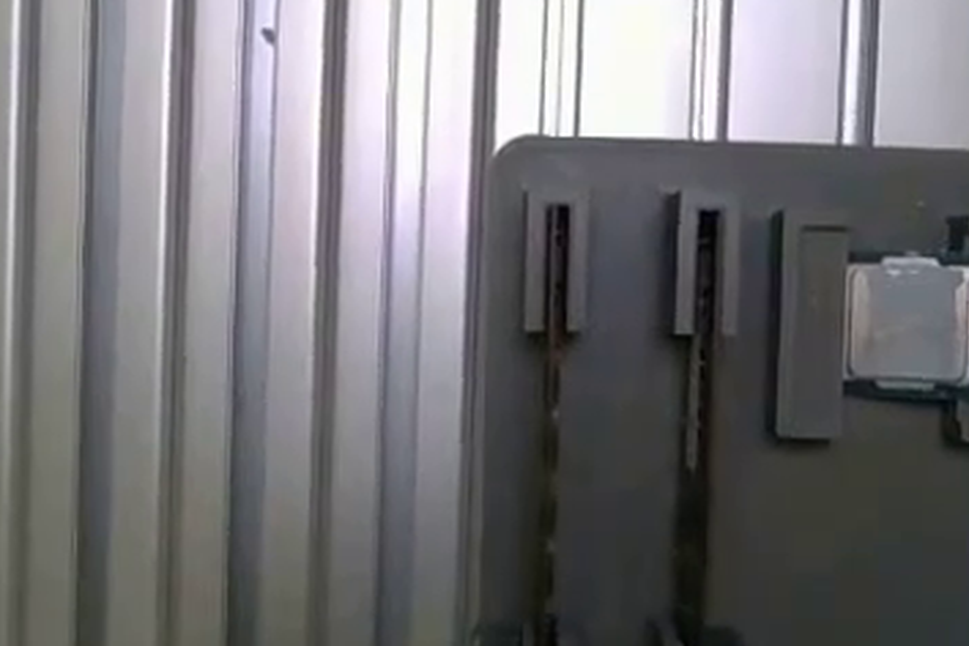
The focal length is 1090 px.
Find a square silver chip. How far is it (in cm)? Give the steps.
Pixel: (915, 305)
Edges: (915, 255), (915, 390)
Size in the image = 390 - 255 = 135 px
Real size ≈ 3.4 cm
Distance = focal length * real size / size in the image = 1090 * 3.4 / 135 = 27.5 cm
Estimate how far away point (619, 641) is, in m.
0.281
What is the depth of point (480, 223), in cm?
28.4
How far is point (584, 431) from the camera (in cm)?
27.8
